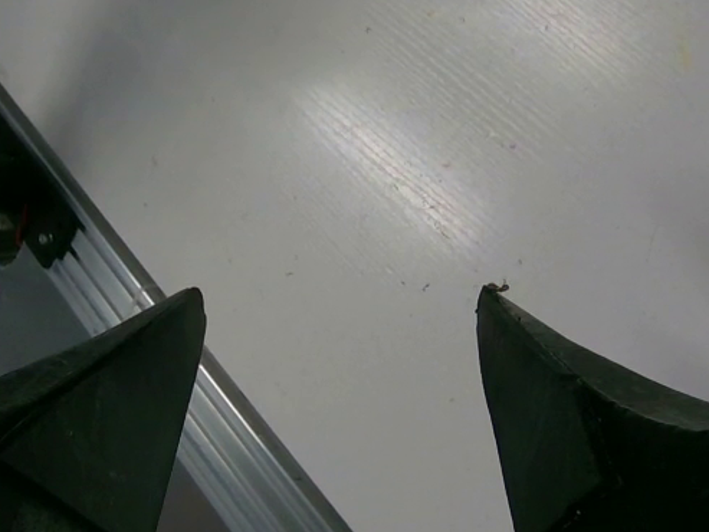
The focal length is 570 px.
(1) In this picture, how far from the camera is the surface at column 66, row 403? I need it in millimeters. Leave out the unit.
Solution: 82
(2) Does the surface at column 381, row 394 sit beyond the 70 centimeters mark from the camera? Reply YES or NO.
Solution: NO.
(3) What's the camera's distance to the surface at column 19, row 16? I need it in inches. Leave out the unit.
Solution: 21.6
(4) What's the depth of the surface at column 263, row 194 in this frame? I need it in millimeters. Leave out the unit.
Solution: 423
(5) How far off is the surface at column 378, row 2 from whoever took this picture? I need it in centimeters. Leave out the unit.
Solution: 35.4
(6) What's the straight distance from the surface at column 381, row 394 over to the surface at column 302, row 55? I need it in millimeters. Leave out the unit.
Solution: 242
